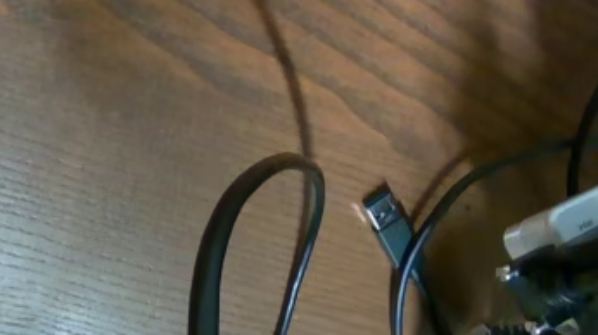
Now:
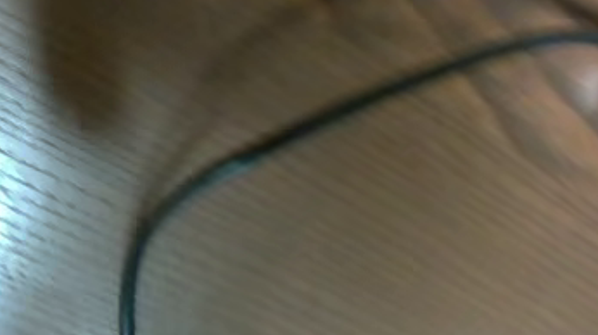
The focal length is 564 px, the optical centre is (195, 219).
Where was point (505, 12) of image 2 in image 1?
out of view
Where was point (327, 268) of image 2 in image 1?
[88, 218]
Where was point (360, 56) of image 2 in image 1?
[48, 36]
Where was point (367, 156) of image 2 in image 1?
[86, 116]
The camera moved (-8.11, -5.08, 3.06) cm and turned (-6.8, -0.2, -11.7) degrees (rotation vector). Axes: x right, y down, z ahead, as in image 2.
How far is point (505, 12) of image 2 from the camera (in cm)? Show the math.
In image 1: out of view, so can't triangulate
Depth by eye: about 15.9 cm
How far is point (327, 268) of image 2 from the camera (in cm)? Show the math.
In image 1: (88, 218)
Lens distortion: small
Without the rotation = (88, 218) rotated by (6.8, 0.2, 11.7) degrees = (98, 129)
Disparity in x = 98 - 327 = -229 px
Pixels from centre = 98 - 195 = -97 px
Depth = (focal length * move right - pixels from centre * move ahead) / disparity = (564 * (-8.11) - (-97) * 3.06) / (-229) = (-4574.04 - (-296.82)) / (-229) = -4277.22 / (-229) = 18.7 cm
